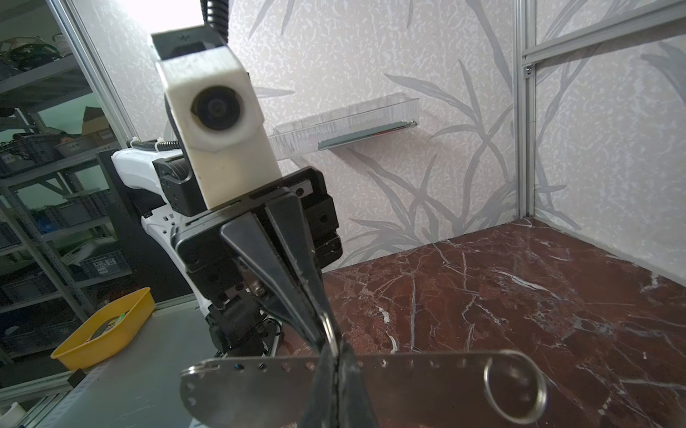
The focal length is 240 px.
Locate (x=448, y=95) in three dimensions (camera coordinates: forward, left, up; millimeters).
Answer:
(641, -303, 300)

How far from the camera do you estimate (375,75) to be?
24.54 inches

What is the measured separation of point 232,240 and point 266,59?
626mm

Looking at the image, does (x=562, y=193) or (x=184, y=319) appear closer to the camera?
(x=562, y=193)

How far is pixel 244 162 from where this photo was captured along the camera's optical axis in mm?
145

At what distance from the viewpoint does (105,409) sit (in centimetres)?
48.8

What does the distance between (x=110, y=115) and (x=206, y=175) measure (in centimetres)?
71.7

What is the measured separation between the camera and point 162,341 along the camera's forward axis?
63.5cm

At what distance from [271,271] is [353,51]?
645 mm

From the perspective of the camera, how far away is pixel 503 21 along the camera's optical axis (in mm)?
588

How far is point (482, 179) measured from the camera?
28.05 inches

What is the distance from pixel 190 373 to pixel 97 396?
0.70 metres

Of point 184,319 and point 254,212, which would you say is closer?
point 254,212

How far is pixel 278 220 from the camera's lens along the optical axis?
0.14 metres

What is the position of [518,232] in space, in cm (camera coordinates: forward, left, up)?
(62.9, -48.2, -4.1)

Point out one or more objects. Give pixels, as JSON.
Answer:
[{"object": "keys", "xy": [260, 389]}, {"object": "yellow bin", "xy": [107, 325]}, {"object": "silver ring", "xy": [513, 392]}]

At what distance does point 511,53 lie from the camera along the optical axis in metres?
0.61

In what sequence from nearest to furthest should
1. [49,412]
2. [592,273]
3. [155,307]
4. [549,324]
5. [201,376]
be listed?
[201,376]
[549,324]
[592,273]
[49,412]
[155,307]
